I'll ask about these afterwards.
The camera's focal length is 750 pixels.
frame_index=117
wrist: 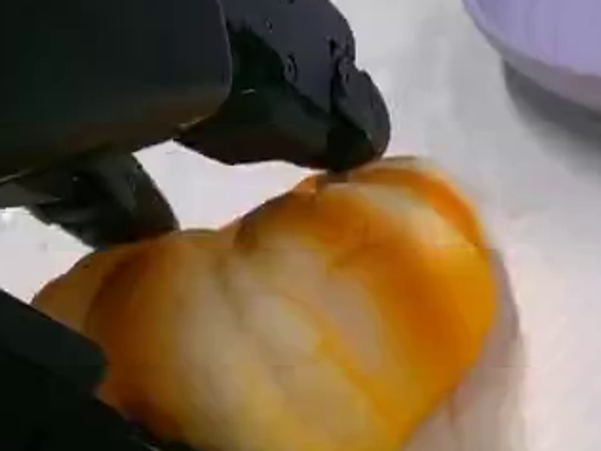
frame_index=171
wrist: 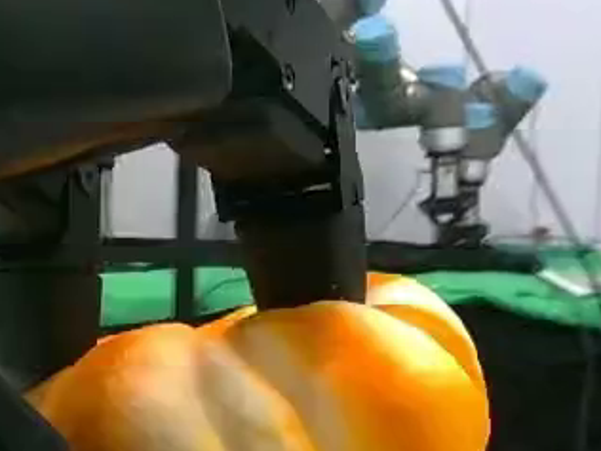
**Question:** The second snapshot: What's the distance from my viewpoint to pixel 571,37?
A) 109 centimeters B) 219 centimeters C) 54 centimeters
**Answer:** B

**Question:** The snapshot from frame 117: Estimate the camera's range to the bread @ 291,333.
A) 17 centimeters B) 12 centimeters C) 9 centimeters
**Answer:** B

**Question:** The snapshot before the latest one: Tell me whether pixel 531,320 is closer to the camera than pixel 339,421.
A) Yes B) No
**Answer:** B

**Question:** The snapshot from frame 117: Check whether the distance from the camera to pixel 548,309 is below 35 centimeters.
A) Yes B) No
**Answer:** A

